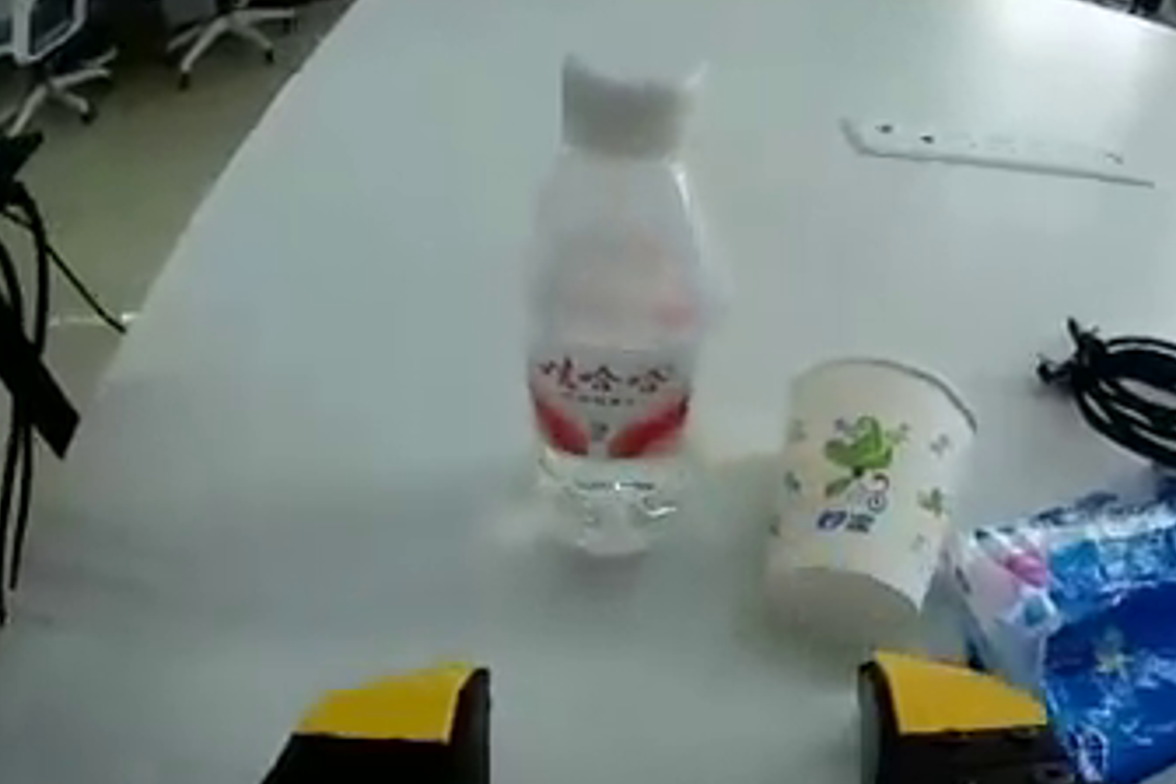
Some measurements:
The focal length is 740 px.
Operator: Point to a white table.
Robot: (407, 145)
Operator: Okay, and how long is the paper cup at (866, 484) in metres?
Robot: ~0.095 metres
